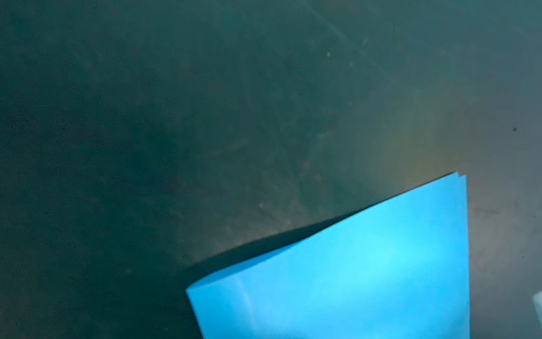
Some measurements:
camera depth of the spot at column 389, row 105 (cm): 8.7
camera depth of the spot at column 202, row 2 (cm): 7.0
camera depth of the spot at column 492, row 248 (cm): 11.1
